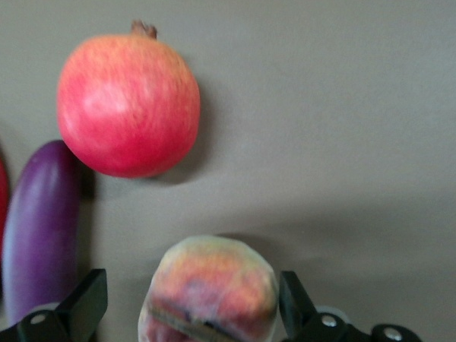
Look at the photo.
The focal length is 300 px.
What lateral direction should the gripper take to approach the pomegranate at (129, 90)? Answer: left
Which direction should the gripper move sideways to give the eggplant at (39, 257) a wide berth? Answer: right
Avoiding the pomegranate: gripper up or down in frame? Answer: down
